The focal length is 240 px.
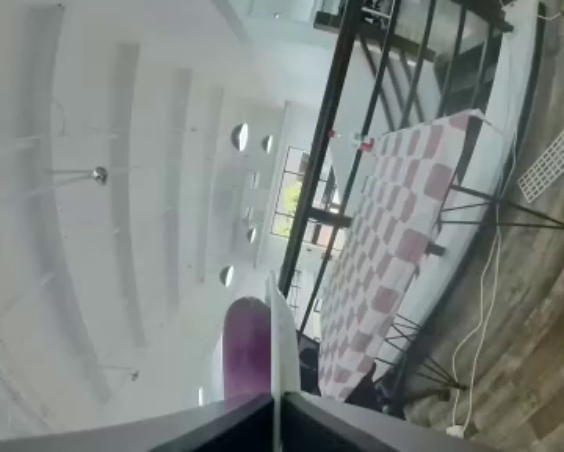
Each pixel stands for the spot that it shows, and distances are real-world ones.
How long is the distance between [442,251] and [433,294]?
28.5 cm

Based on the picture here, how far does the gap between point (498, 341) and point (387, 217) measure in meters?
0.880

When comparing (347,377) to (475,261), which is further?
(475,261)

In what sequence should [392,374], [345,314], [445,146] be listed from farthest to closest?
1. [392,374]
2. [345,314]
3. [445,146]

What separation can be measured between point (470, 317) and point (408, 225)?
0.955m

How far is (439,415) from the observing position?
3.079 feet

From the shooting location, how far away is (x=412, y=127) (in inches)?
29.80

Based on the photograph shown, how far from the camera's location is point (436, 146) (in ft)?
1.877

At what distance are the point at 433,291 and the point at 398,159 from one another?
1.020 m

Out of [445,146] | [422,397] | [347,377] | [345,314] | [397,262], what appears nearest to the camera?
[445,146]

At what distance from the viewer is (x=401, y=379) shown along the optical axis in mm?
1317

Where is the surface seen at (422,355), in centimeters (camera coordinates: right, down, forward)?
(96.4, 82.9, 129.5)

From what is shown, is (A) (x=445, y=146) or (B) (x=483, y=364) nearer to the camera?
(A) (x=445, y=146)

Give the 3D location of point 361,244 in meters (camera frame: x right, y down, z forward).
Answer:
(0.350, 0.072, 1.024)

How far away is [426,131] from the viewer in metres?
0.644

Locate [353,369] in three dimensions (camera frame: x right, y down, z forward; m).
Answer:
(0.281, 0.541, 0.777)

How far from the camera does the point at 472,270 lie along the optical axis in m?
1.159

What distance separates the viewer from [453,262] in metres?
1.265

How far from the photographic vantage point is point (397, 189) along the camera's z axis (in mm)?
777

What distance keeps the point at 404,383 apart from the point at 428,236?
1331 millimetres

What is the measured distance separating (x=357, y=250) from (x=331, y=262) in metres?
0.534

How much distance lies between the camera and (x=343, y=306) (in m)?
1.010

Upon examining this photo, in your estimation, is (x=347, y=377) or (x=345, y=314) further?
(x=345, y=314)
